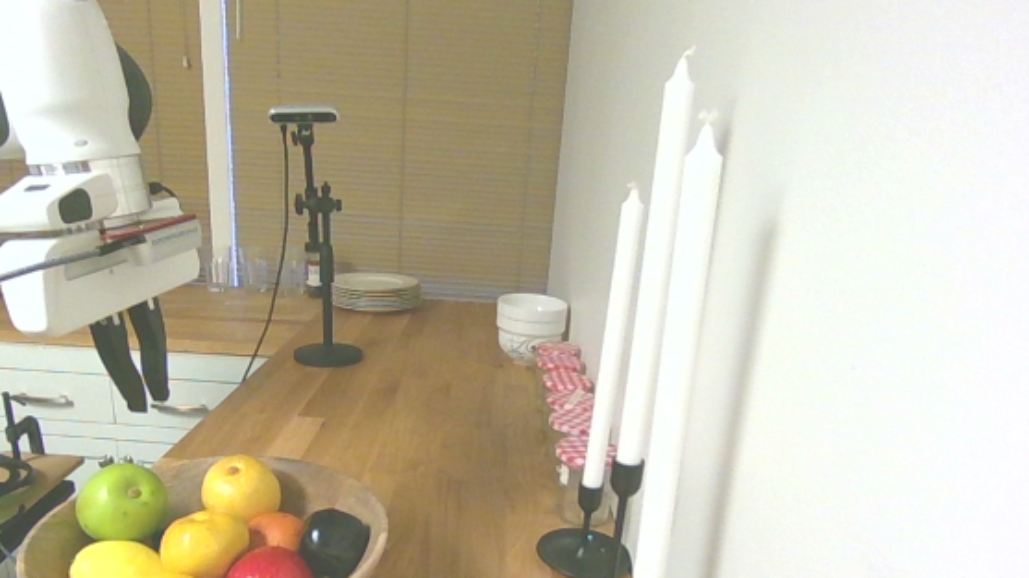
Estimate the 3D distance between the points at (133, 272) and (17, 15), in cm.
20.3
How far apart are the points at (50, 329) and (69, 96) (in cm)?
17.5
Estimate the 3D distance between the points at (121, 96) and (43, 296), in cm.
17.1
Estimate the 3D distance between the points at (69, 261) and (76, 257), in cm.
0.8
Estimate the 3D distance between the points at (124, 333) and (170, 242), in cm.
9.9
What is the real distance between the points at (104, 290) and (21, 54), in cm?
18.0
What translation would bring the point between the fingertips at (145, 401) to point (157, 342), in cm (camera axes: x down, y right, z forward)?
-5.5, 1.4, -0.4
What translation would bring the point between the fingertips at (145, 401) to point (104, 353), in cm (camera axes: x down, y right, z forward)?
-4.3, -1.9, -4.2
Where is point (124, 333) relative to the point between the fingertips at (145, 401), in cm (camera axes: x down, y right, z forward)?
-6.1, 0.0, -4.5
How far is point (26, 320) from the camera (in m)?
0.55
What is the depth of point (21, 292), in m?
0.54
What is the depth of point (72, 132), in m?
0.55
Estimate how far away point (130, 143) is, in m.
0.58
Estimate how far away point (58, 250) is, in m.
0.55
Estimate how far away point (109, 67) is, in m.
0.56
